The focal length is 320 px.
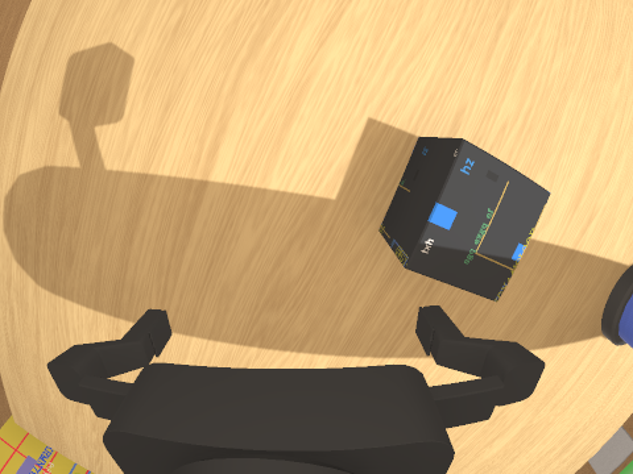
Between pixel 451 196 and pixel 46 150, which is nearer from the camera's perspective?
pixel 451 196

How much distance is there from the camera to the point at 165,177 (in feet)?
0.602

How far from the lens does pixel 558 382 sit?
25.2 centimetres

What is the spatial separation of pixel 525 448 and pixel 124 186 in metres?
0.503

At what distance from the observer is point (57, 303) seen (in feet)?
0.691

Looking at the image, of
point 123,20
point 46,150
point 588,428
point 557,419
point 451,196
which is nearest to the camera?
point 451,196

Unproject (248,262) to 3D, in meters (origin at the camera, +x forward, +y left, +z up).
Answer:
(0.202, 0.043, -0.016)

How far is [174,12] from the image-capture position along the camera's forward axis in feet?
0.498

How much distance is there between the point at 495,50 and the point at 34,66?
32.4 centimetres

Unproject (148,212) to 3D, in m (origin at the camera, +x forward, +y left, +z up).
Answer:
(0.190, 0.109, 0.016)

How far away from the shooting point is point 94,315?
0.701 ft

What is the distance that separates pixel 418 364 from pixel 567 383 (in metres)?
0.207

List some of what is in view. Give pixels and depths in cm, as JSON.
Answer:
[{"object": "box", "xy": [462, 216], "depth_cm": 13.2}]

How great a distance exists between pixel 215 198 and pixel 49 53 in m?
0.176

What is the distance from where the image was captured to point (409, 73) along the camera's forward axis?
168 millimetres

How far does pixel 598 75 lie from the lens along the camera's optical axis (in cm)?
16.3

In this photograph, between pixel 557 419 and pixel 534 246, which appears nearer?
pixel 534 246

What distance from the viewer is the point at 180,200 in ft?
0.618
